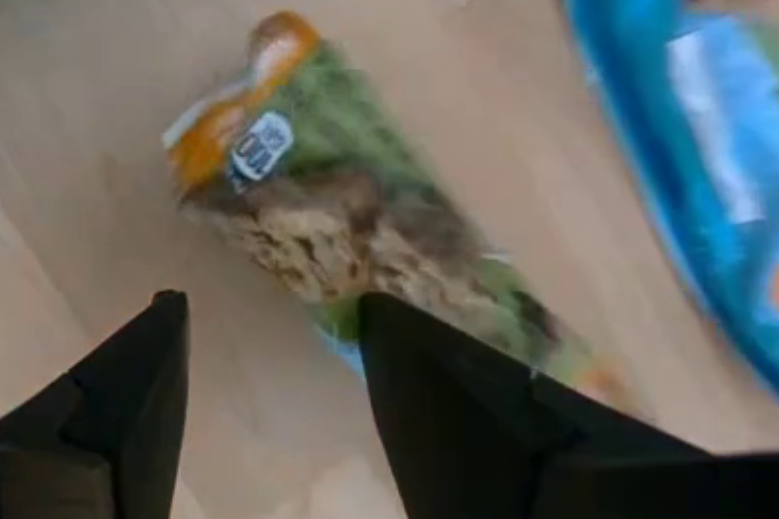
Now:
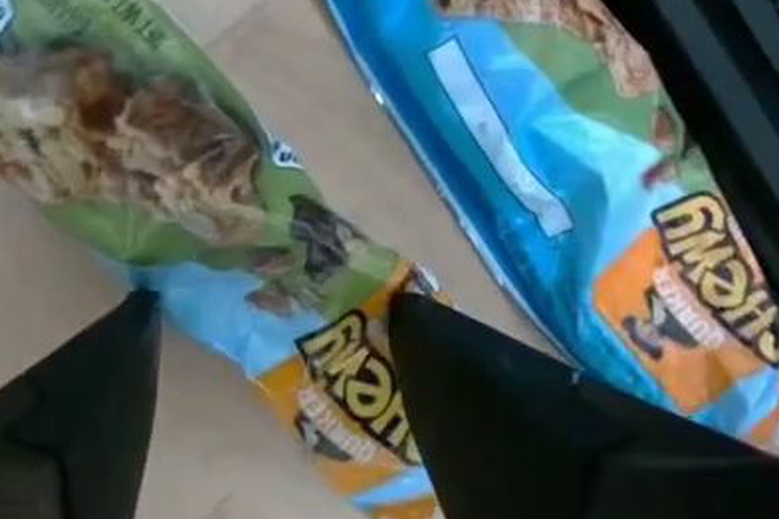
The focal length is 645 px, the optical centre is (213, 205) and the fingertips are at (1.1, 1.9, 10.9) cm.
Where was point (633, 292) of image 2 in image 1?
out of view
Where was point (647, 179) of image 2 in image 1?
out of view
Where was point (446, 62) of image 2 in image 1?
[682, 53]
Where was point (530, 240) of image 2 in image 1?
[713, 226]
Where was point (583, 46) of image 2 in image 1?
out of view
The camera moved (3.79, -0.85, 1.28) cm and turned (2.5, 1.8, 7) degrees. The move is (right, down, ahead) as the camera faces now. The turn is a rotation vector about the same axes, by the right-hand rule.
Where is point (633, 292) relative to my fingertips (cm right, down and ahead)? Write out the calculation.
In image 1: out of view, so can't triangulate
Estimated depth ≈ 11.2 cm
Right of the camera = (x - centre x) * depth / focal length = (633 - 213) * 11.2 / 645 = 7.3 cm
Down from the camera = (y - centre y) * depth / focal length = (292 - 205) * 11.2 / 645 = 1.5 cm
Offset = (right, down, depth) - fingertips = (7.3, 1.5, 11.2) - (1.1, 1.9, 10.9) = (6.2, -0.4, 0.3) cm
Between the fingers? no
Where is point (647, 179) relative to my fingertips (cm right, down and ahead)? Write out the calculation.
In image 1: out of view, so can't triangulate
Estimated depth ≈ 11.0 cm
Right of the camera = (x - centre x) * depth / focal length = (647 - 213) * 11.0 / 645 = 7.4 cm
Down from the camera = (y - centre y) * depth / focal length = (179 - 205) * 11.0 / 645 = -0.4 cm
Offset = (right, down, depth) - fingertips = (7.4, -0.4, 11.0) - (1.1, 1.9, 10.9) = (6.3, -2.3, 0.1) cm
Between the fingers? no
